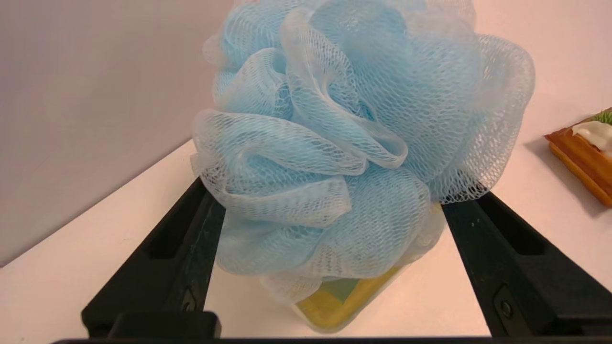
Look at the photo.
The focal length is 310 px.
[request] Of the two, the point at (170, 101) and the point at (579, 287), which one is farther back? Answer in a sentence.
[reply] From the camera's viewpoint, the farther of the point at (170, 101) and the point at (579, 287) is the point at (170, 101).
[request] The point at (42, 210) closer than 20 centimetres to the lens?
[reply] no
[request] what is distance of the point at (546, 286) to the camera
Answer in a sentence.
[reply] The distance between the camera and the point at (546, 286) comes out to 6.7 centimetres.
